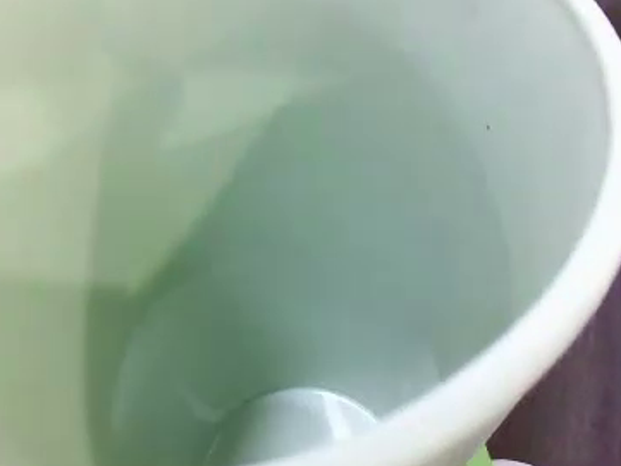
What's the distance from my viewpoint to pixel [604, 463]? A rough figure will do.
17 cm.
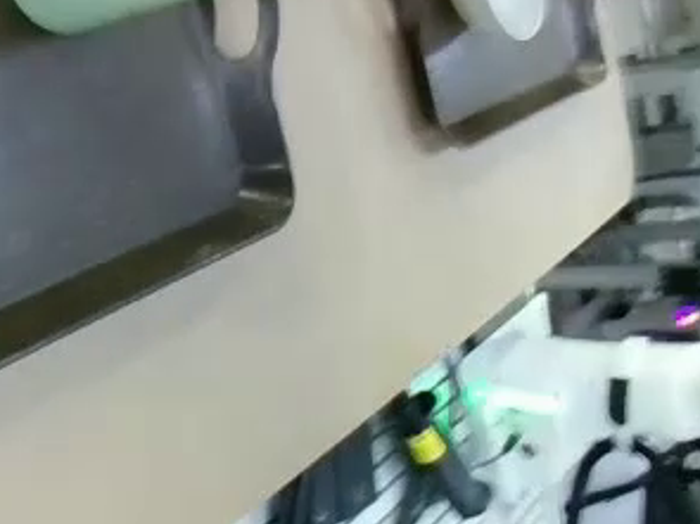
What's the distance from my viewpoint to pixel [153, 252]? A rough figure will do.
44 cm.
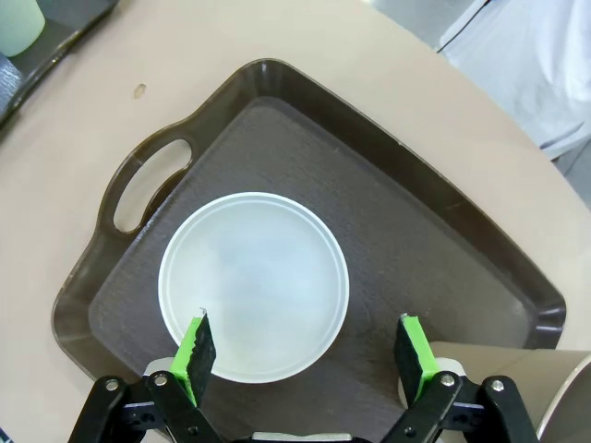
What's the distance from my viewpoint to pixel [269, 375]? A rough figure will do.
18 cm.
